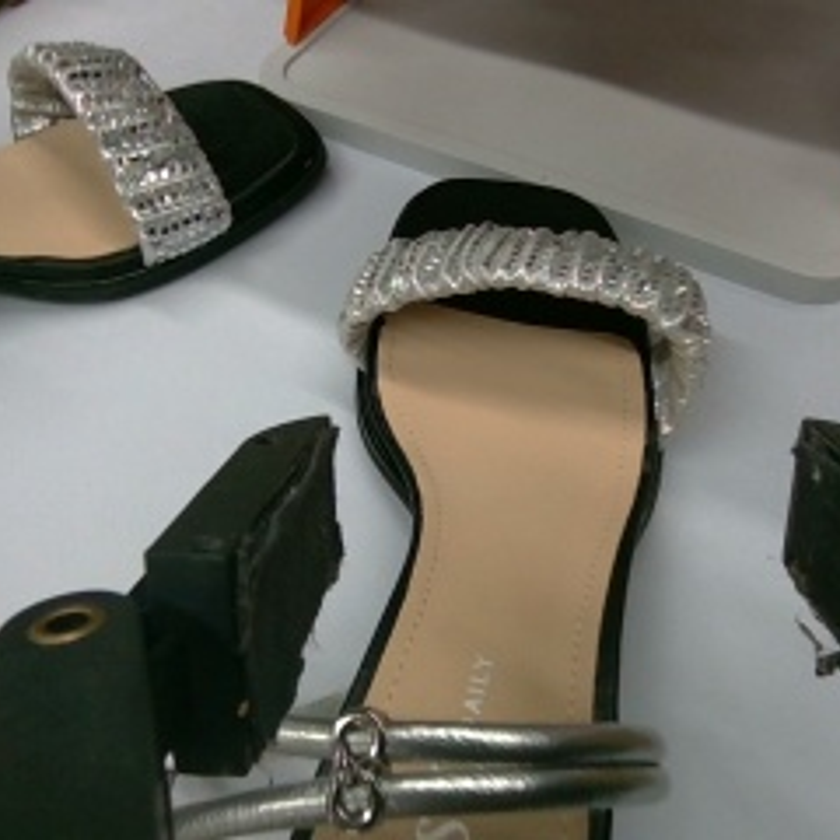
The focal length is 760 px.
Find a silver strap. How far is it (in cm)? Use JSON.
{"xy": [78, 78], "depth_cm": 23.7}
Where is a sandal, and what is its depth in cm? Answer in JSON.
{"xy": [8, 218], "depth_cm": 24.7}
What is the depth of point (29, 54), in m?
0.247
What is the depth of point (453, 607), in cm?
15.9
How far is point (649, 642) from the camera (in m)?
0.186
